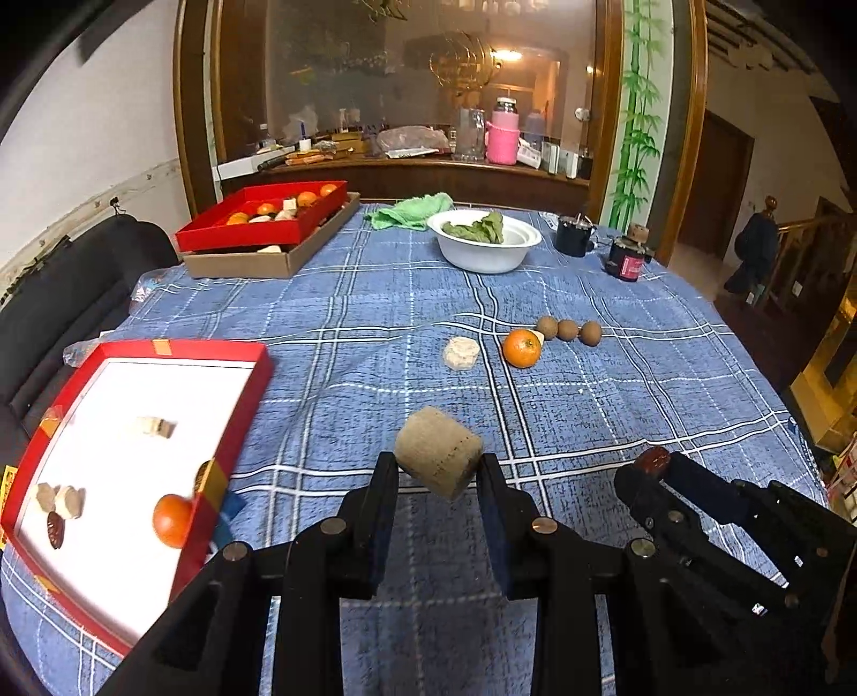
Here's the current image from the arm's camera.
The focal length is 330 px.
With two side-by-side cameras at this spot, which would have the smaller pixel offset between views: the orange seen at <522, 349> or the beige cylindrical chunk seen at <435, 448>? the orange
Does `assert z(the orange seen at <522, 349>) <= z(the beige cylindrical chunk)` pass, with z the distance along the camera's optical axis? no
